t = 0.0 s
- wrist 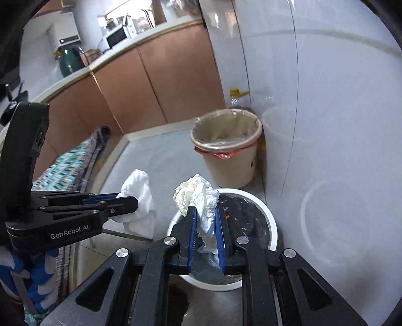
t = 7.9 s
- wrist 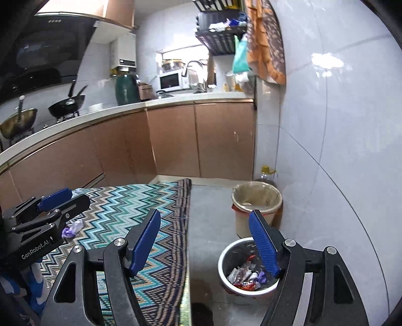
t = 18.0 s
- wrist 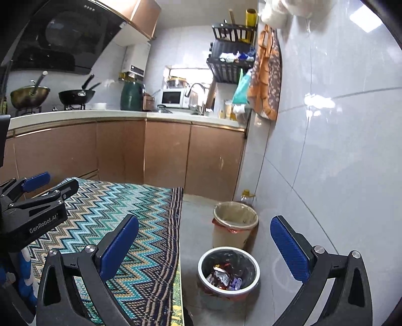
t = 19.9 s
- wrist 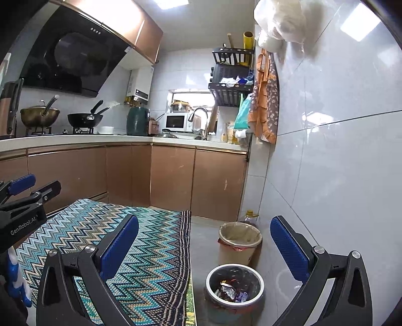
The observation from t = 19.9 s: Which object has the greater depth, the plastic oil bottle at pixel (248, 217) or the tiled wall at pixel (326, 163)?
The plastic oil bottle
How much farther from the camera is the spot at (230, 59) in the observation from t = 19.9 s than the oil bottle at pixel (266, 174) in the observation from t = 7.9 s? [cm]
34.1 cm
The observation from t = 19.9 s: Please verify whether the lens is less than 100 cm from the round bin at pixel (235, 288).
Yes
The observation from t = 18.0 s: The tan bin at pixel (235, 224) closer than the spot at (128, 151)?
Yes
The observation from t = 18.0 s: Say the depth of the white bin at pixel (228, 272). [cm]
60.2 cm
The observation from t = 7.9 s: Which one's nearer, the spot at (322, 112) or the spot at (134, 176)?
The spot at (322, 112)
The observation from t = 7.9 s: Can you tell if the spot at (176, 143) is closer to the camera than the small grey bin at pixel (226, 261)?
No
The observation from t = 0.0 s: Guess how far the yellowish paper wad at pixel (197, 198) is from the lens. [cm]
12.5 cm
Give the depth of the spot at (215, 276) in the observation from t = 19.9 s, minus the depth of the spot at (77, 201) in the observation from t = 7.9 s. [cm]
45.6 cm
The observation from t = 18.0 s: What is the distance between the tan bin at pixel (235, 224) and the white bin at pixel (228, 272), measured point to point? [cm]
26.0 cm
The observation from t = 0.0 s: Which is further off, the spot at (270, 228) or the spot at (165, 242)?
The spot at (270, 228)
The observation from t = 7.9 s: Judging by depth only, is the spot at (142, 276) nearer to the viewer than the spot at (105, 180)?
Yes
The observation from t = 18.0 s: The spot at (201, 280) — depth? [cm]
45.0 cm
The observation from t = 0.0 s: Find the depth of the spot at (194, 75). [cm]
83.4 cm
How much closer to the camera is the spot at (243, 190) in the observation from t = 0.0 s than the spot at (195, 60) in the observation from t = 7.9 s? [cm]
70.0 cm
